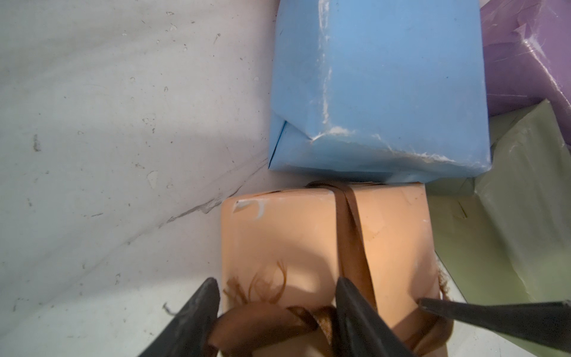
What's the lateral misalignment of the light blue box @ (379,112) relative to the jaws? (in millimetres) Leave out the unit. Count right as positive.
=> +50
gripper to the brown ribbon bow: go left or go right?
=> left
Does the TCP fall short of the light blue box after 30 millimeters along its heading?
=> yes
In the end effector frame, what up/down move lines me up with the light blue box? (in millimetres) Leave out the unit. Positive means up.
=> +69
